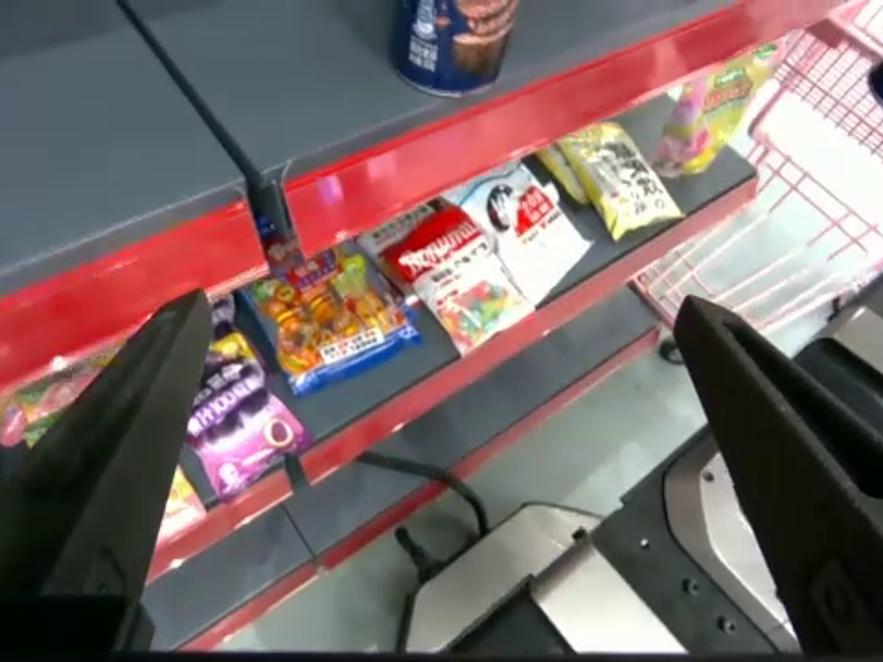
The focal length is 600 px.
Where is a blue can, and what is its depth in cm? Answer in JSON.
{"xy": [449, 30], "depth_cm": 30.0}
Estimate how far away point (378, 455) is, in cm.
107.9
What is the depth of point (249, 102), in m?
0.314
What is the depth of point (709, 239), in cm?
156.0
